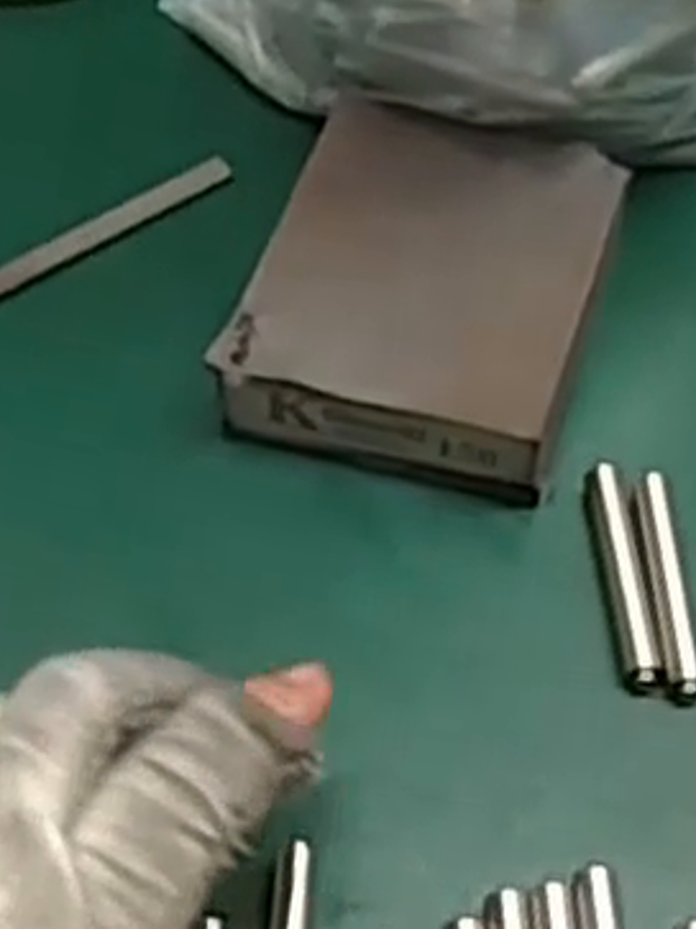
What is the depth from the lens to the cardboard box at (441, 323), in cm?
37.1
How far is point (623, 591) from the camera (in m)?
0.335
